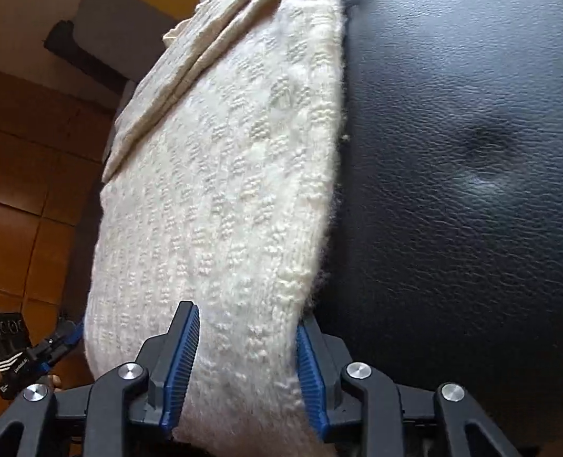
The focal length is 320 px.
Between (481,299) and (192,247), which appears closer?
(481,299)

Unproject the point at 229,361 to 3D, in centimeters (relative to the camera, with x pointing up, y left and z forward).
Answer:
(-6.1, 2.2, 13.7)

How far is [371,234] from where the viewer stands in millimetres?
117

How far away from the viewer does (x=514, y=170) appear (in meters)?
0.080

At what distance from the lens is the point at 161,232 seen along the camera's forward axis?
0.801 ft

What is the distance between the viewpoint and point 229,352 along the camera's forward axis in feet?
0.452

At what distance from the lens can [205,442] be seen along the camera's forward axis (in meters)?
0.157

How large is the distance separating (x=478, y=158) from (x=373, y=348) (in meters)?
0.073

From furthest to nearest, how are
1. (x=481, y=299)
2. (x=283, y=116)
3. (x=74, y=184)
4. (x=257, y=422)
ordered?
1. (x=74, y=184)
2. (x=283, y=116)
3. (x=257, y=422)
4. (x=481, y=299)

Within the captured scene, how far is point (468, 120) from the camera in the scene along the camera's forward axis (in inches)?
3.74

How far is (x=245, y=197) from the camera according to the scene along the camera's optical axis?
0.172 metres

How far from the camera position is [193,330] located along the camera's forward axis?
4.37 inches

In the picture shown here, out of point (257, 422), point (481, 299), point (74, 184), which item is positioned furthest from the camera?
point (74, 184)

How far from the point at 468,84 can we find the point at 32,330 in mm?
1560

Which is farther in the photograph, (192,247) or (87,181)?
(87,181)

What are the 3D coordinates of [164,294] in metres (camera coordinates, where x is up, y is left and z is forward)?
(-0.046, 0.079, 0.207)

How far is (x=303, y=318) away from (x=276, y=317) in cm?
1.2

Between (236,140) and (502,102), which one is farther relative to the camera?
(236,140)

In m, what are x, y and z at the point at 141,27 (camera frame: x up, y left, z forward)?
(0.731, 0.484, 0.924)

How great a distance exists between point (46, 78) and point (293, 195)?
1.934 m

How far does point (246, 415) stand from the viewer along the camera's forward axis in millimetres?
127

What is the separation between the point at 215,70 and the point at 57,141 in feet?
5.204

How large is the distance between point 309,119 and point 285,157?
0.023 m
